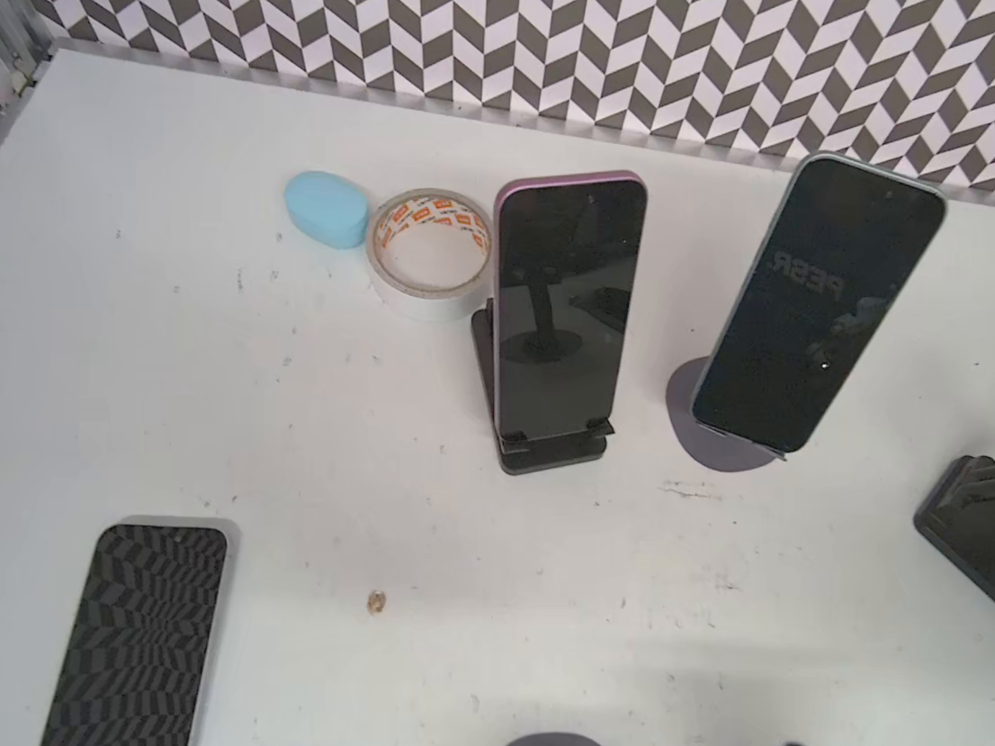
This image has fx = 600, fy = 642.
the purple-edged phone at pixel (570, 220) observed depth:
27.5 centimeters
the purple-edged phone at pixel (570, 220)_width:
7.1 centimeters
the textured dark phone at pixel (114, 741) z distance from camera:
29.9 centimeters
